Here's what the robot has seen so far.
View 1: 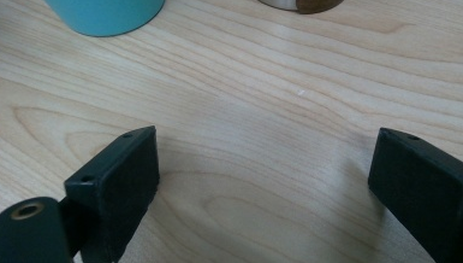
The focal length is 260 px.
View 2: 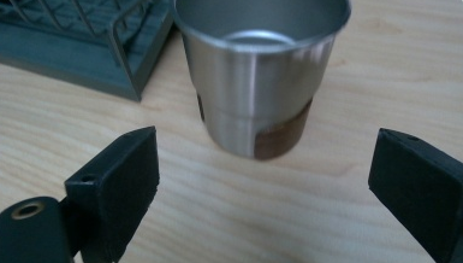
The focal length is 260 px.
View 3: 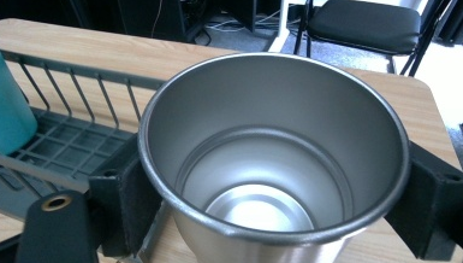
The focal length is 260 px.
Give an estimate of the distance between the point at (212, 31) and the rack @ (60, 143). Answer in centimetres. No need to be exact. Roughly 193 centimetres in a straight line.
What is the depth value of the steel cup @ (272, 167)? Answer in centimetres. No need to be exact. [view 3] Somewhere near 13 centimetres.
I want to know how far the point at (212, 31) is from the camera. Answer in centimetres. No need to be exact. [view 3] Around 199 centimetres.
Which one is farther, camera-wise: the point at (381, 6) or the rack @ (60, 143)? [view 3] The point at (381, 6) is further away.
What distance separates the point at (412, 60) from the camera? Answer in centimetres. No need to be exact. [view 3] The depth is 100 centimetres.
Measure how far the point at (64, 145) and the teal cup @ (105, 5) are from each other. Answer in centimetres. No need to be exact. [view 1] Best guess: 7 centimetres.
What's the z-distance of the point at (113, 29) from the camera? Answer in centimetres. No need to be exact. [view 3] About 157 centimetres.
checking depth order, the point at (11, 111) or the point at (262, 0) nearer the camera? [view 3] I'd say the point at (11, 111).
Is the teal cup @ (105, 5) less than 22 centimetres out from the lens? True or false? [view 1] True.
